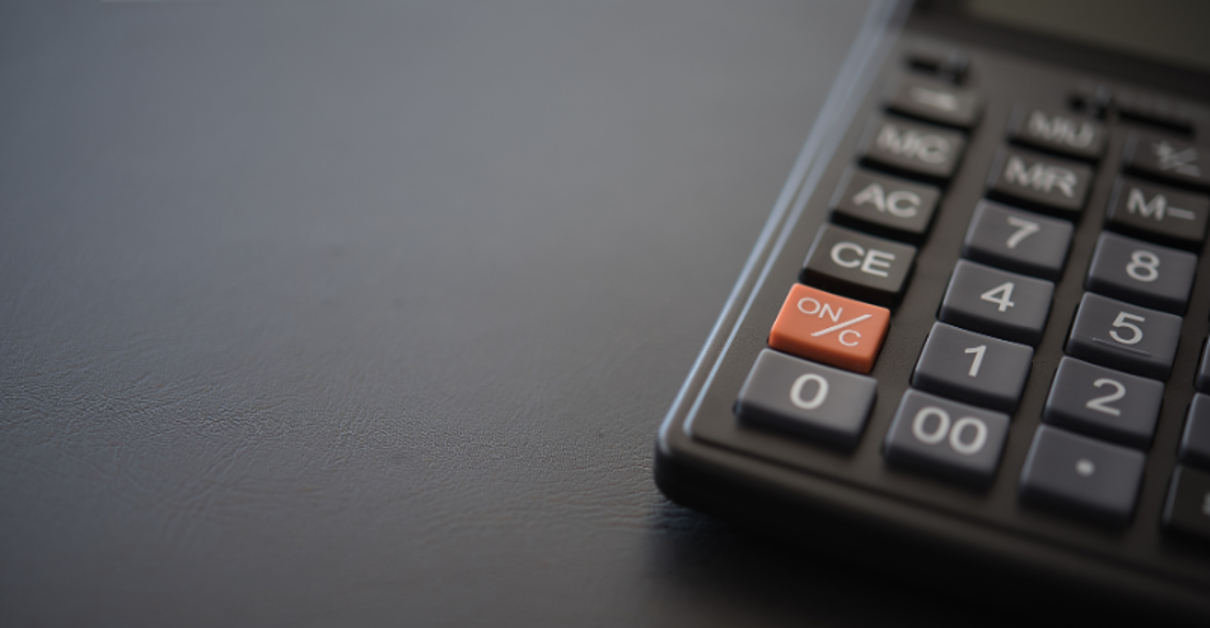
the number key seen at (806, 398) observed depth (cm) = 13.6
sensor-to-spot at (731, 436) distance (cm) = 13.4
viewer distance to the spot at (1106, 497) (cm) = 12.9
the spot at (790, 386) depth (from camera) (cm) = 13.7
the spot at (52, 315) distance from lens (cm) = 15.8
distance the spot at (731, 436) to the number key seen at (806, 398) (cm) = 1.0
range the spot at (52, 315) to the spot at (790, 386) (cm) = 9.4
